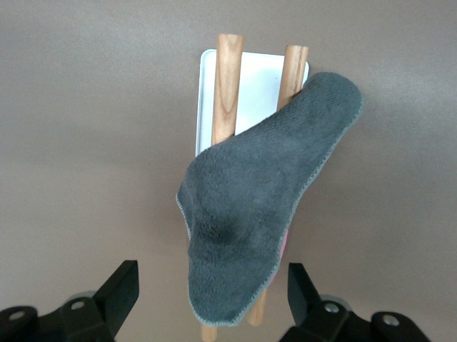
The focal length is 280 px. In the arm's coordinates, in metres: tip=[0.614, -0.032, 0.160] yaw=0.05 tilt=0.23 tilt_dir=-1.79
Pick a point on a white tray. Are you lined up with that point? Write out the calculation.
White tray: pixel (260, 69)
Where the gripper would land: (218, 250)
Gap right in the picture ≈ 0.033 m
Gap up in the picture ≈ 0.124 m
Picture right, in the arm's axes = (cos(yaw), sin(yaw)) = (cos(0.05), sin(0.05)) = (0.999, 0.050)
Picture up, in the arm's axes = (-sin(yaw), cos(yaw)) = (-0.050, 0.999)
Move = gap right × picture right + gap up × picture up = 0.033 × (0.999, 0.050) + 0.124 × (-0.050, 0.999) = (0.027, 0.126) m
New position = tip + move = (0.614, -0.032) + (0.027, 0.126) = (0.641, 0.094) m
Length of the move = √(0.027² + 0.126²) = 0.129 m
Lined up (within 0.02 m)? 0.129 ≥ 0.02, so no
